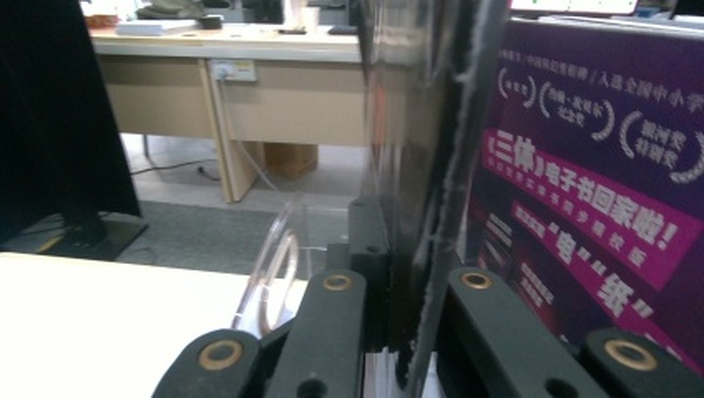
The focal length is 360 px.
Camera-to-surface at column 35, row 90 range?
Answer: approx. 1.11 metres
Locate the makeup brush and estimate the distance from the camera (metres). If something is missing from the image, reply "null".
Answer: null
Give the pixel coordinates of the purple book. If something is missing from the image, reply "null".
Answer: column 598, row 191
